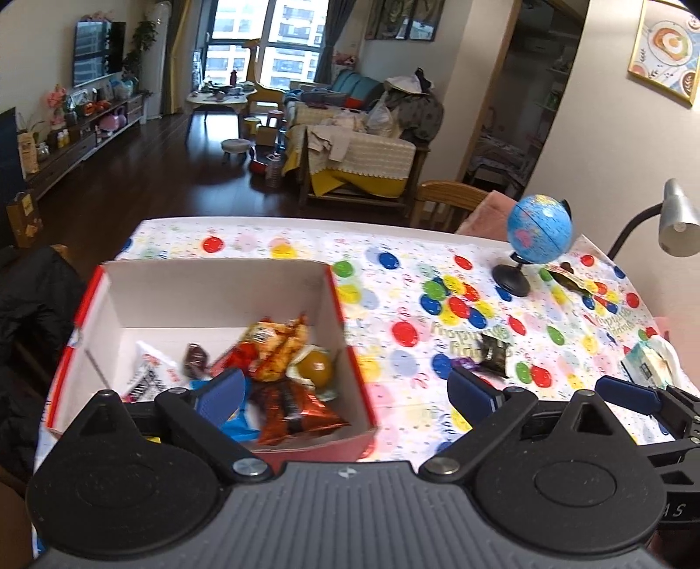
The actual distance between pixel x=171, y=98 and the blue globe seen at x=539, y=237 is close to 4.78 metres.
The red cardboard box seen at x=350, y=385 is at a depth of 0.29 metres.
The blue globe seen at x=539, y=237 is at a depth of 0.51 metres.
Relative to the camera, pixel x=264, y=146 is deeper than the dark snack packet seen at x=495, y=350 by 2.30 metres.
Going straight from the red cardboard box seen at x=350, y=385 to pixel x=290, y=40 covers 4.98 metres.
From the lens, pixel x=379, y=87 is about 2.53 metres away.
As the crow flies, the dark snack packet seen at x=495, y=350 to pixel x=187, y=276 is 0.43 metres.
